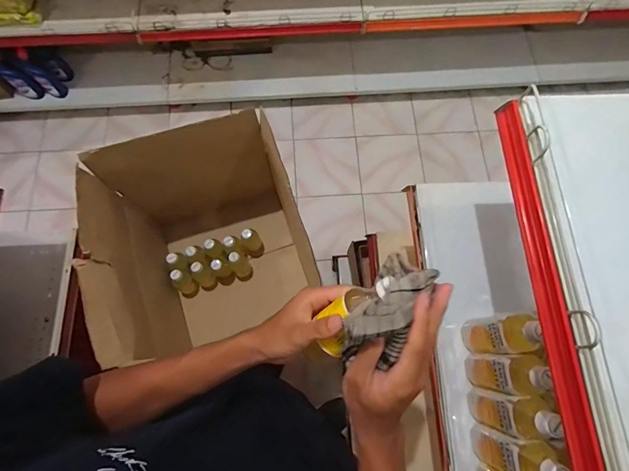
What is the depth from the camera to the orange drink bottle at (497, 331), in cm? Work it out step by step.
Opposite edges: (462, 340), (541, 331)
Real span across the view ≈ 13.7 cm
Apparent span = √((541 - 462)² + (340 - 331)²) = 80 px
Focal length ≈ 360 px
Distance from the camera = focal length × real span / apparent span = 360 × 13.7 / 80 = 61.6 cm
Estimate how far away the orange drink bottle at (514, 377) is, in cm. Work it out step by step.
Opposite edges: (466, 374), (551, 376)
Real span across the view ≈ 14.3 cm
Apparent span = √((551 - 466)² + (376 - 374)²) = 85 px
Distance from the camera = focal length × real span / apparent span = 360 × 14.3 / 85 = 60.6 cm
